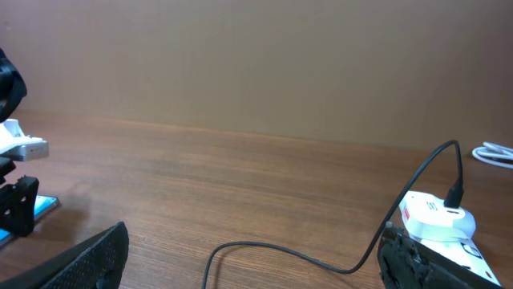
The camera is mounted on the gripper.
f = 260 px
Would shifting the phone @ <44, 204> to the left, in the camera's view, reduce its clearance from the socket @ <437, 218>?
no
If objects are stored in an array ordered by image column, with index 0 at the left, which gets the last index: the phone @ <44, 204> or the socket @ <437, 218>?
the socket
